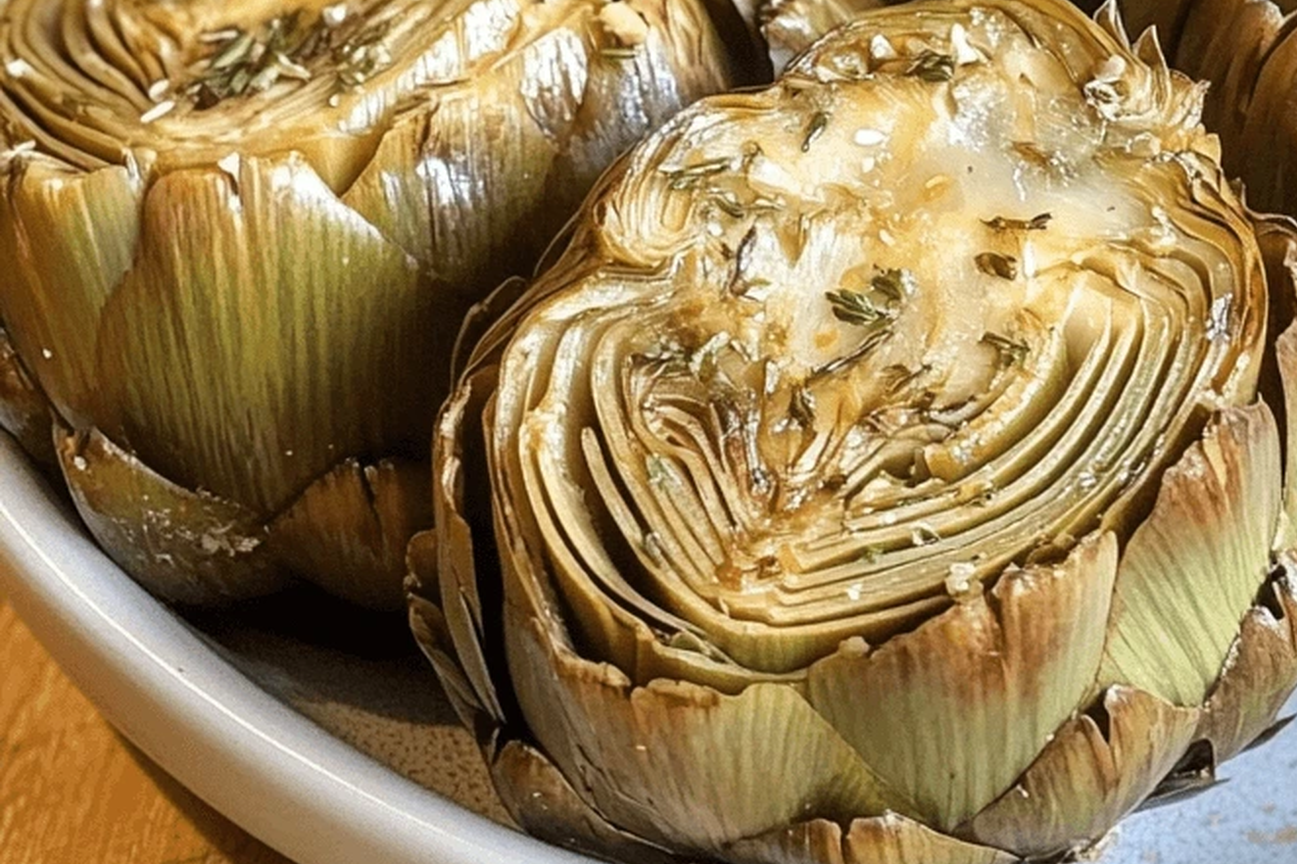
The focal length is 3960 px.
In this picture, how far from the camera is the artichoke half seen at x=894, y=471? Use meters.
It's about 0.37 meters away.
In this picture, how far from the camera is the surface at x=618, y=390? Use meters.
It's about 0.37 meters away.
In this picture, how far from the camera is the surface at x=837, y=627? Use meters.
It's about 0.36 meters away.
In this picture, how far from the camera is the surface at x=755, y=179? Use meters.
It's about 0.38 meters away.
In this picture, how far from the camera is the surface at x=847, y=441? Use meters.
It's about 0.37 meters away.
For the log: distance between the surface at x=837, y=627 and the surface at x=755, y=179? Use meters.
The distance is about 0.05 meters.
